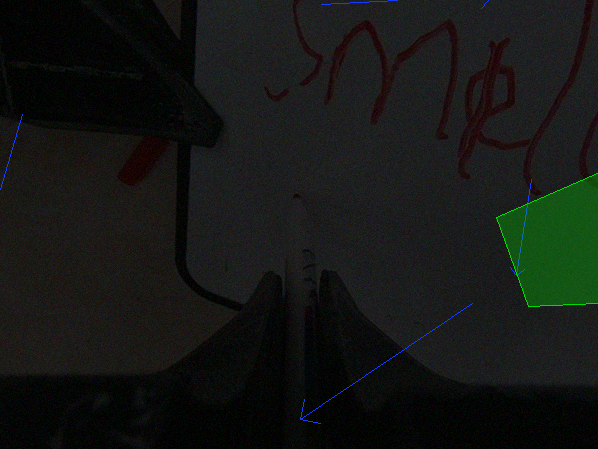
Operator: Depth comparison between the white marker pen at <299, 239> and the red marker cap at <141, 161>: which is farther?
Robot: red marker cap
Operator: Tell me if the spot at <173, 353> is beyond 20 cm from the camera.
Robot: yep
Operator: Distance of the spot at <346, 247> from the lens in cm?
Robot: 21
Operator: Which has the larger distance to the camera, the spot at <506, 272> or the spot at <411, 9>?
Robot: spot at <506, 272>
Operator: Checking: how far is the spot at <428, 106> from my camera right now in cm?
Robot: 17
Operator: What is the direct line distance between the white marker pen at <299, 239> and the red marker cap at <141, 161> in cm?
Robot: 17
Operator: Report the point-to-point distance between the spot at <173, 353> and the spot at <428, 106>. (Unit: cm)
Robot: 19
